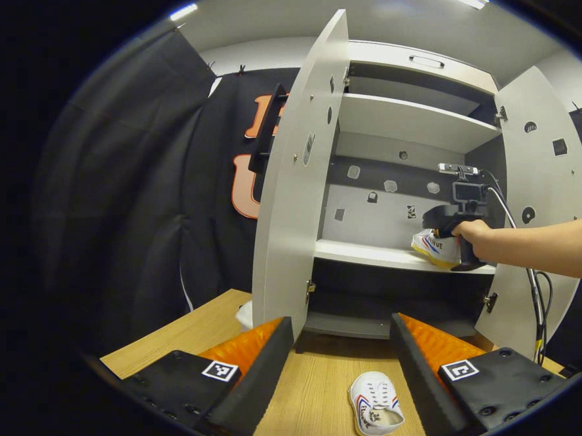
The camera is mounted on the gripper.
Operator: Which object lies further away from the lens, the spot at x=293, y=164 or the spot at x=461, y=319?
Robot: The spot at x=461, y=319, by depth.
Operator: Which object lies further away from the lens, the spot at x=368, y=122 or the spot at x=505, y=285?
Robot: The spot at x=368, y=122, by depth.
Operator: Which object lies further away from the lens, the spot at x=220, y=305 or the spot at x=288, y=191?
Robot: The spot at x=220, y=305, by depth.
Operator: Estimate how far from the lens the spot at x=499, y=271 is.
Robot: The camera is 28.9 centimetres from the spot at x=499, y=271.
Operator: How far off is the spot at x=461, y=319 from the spot at x=220, y=305?
Robot: Roughly 85.5 centimetres in a straight line.
